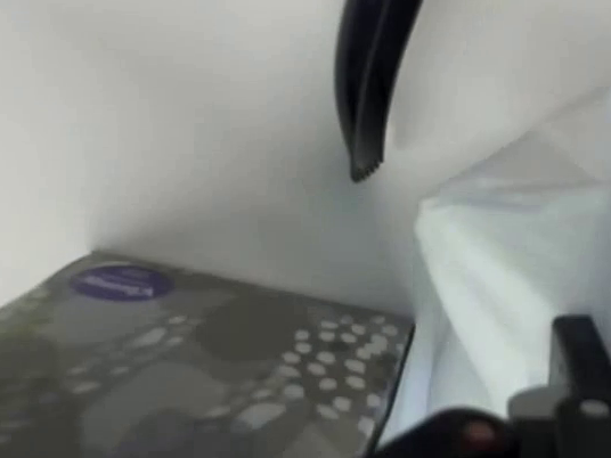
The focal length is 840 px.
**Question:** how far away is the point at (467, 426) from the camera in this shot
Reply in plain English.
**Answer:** About 4.6 inches.

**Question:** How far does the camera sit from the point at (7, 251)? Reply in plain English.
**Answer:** Around 12.0 inches.

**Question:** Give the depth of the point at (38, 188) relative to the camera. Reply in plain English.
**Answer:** The point at (38, 188) sits about 11.6 inches away.

